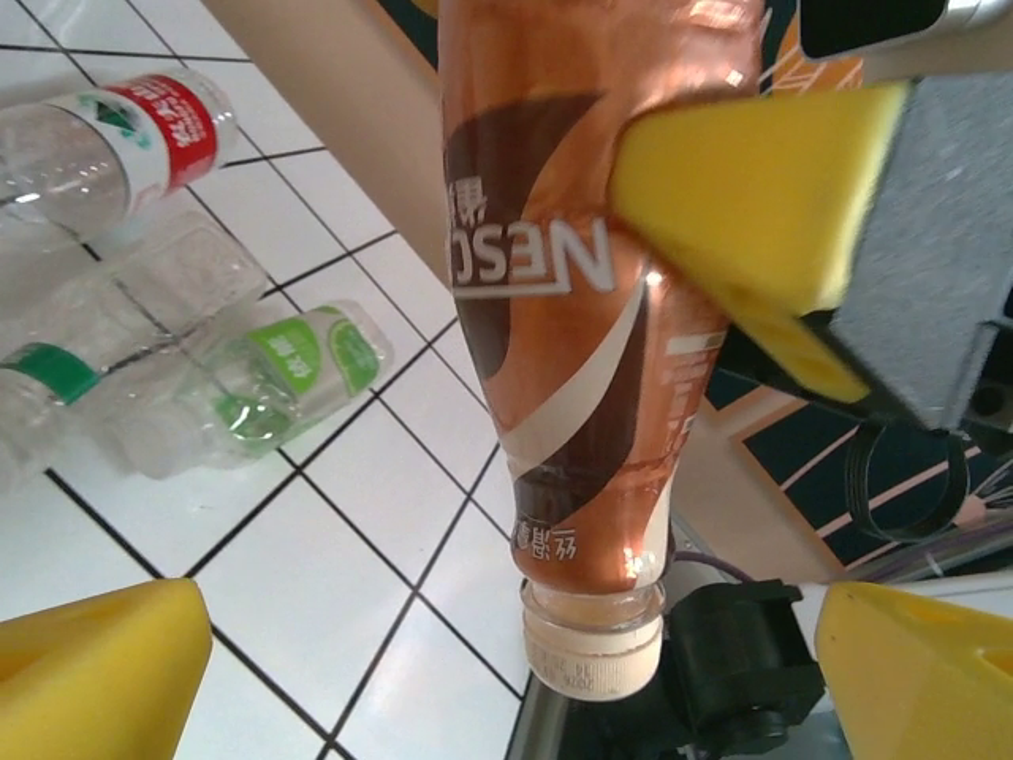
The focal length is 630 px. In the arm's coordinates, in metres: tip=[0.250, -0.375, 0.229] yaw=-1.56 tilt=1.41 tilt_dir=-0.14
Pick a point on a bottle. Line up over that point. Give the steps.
Bottle: at (89, 157)
Spot straight below the gripper: below the image
Error right in the image: about -0.132 m
Error up in the image: about 0.247 m
Image right, in the arm's axes = (cos(yaw), sin(yaw)) = (cos(-1.56), sin(-1.56)) = (0.011, -1.000)
Image up, in the arm's axes = (-sin(yaw), cos(yaw)) = (1.000, 0.011)
Move = error right * image right + error up * image up = -0.132 * (0.011, -1.000) + 0.247 * (1.000, 0.011) = (0.246, 0.135) m
New position = tip + move = (0.250, -0.375) + (0.246, 0.135) = (0.496, -0.240) m
Length of the move = sqrt(0.246^2 + 0.135^2) = 0.281 m
Already lined up (within 0.02 m)? 0.281 >= 0.02, so no
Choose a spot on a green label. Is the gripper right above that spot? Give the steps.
Green label: at (51, 364)
Spot straight below the gripper: below the image
Error right in the image: about -0.085 m
Error up in the image: about 0.137 m
Image right, in the arm's axes = (cos(yaw), sin(yaw)) = (cos(-1.56), sin(-1.56)) = (0.011, -1.000)
Image up, in the arm's axes = (-sin(yaw), cos(yaw)) = (1.000, 0.011)
Move = error right * image right + error up * image up = -0.085 * (0.011, -1.000) + 0.137 * (1.000, 0.011) = (0.136, 0.087) m
New position = tip + move = (0.250, -0.375) + (0.136, 0.087) = (0.386, -0.288) m
Length of the move = sqrt(0.136^2 + 0.087^2) = 0.161 m
Lined up (within 0.02 m)? 0.161 >= 0.02, so no
